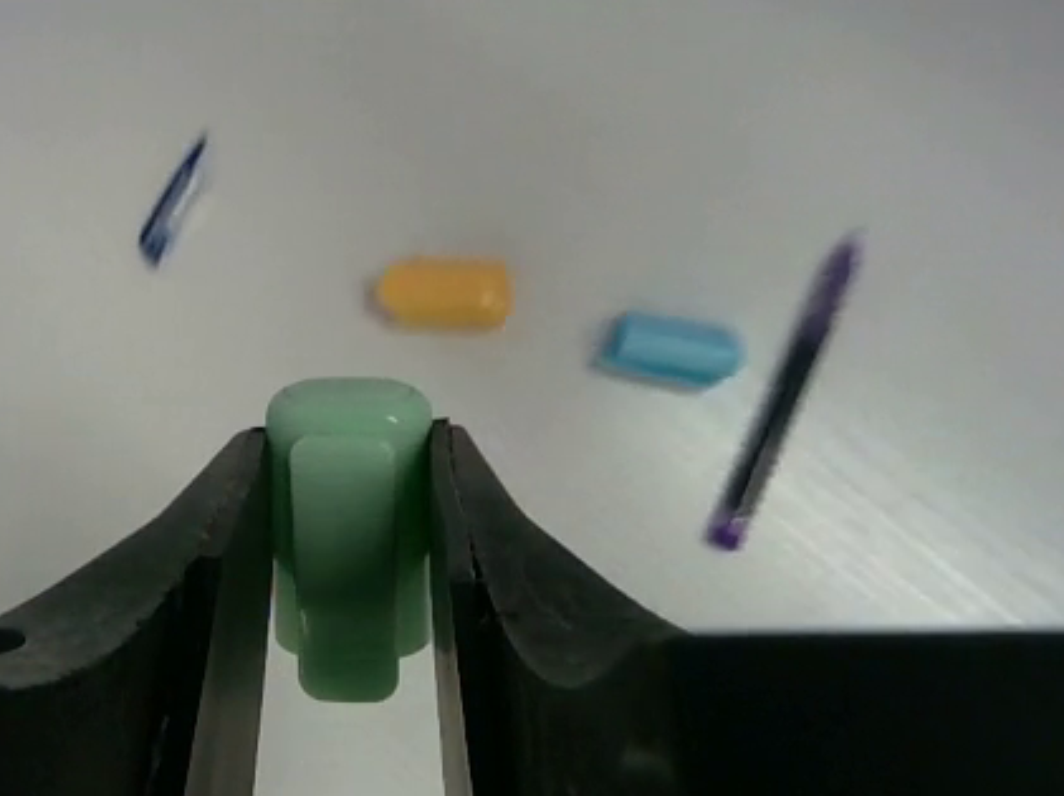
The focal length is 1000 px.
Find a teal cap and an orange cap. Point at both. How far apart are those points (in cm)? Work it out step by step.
Teal cap: at (668, 349), depth ≈ 32.4 cm
Orange cap: at (446, 291), depth ≈ 33.4 cm
Offset across the image ≈ 7.4 cm
Depth offset = 33.4 - 32.4 = 1.0 cm
Distance = √(offset across the image² + depth offset²) = √(7.4² + 1.0²) = 7.5 cm
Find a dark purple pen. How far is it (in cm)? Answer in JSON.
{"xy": [784, 392], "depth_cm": 33.1}
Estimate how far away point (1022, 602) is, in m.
0.318
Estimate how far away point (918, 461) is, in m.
0.329
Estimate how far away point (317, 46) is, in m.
0.370
